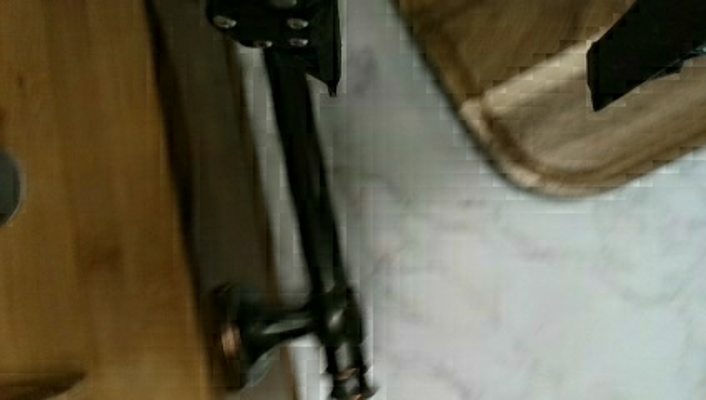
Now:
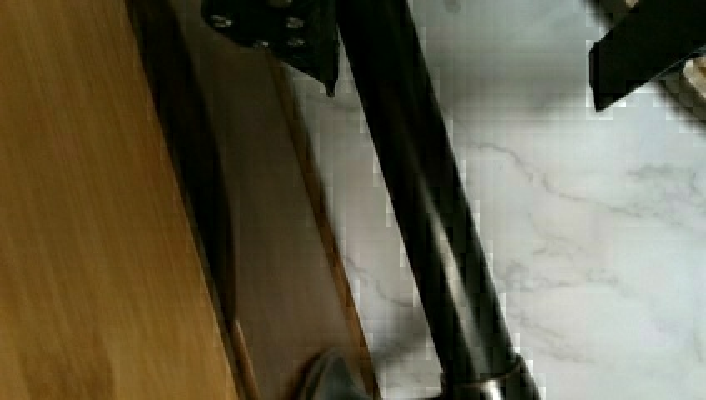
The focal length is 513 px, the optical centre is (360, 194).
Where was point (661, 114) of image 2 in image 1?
[481, 167]
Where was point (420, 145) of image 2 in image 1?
[306, 161]
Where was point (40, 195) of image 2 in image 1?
[98, 159]
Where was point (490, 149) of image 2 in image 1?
[375, 179]
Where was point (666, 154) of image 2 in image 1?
[482, 193]
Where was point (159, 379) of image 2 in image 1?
[145, 255]
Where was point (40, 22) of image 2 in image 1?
[112, 75]
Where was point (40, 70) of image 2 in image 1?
[108, 98]
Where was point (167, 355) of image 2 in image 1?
[151, 244]
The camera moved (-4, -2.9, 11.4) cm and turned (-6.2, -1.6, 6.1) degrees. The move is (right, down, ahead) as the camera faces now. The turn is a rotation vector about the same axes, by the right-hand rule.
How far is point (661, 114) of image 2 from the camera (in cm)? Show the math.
In image 1: (481, 167)
Lens distortion: small
Without the rotation = (481, 167) rotated by (6.2, 1.6, -6.1) degrees = (491, 97)
Disparity in x = 491 - 661 = -170 px
Pixels from centre = 491 - 360 = 131 px
Depth = (focal length * move right - pixels from centre * move ahead) / disparity = (513 * (-4) - 131 * 11.4) / (-170) = (-2052 - 1493.4) / (-170) = -3545.4 / (-170) = 20.9 cm
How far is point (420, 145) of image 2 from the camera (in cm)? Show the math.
In image 1: (306, 161)
Lens distortion: small
Without the rotation = (306, 161) rotated by (6.2, 1.6, -6.1) degrees = (314, 110)
Disparity in x = 314 - 420 = -106 px
Pixels from centre = 314 - 360 = -46 px
Depth = (focal length * move right - pixels from centre * move ahead) / disparity = (513 * (-4) - (-46) * 11.4) / (-106) = (-2052 - (-524.4)) / (-106) = -1527.6 / (-106) = 14.4 cm
